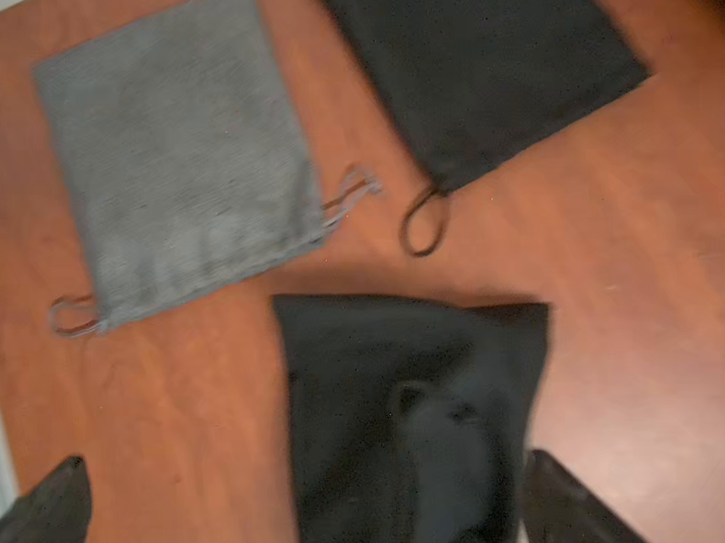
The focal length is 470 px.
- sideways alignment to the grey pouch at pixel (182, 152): left by 10.5 cm
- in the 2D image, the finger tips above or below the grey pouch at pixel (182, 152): below
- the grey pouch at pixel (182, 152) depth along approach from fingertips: 30.5 cm
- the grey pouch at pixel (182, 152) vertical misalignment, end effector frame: down by 5.4 cm
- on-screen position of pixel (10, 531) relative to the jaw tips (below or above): below
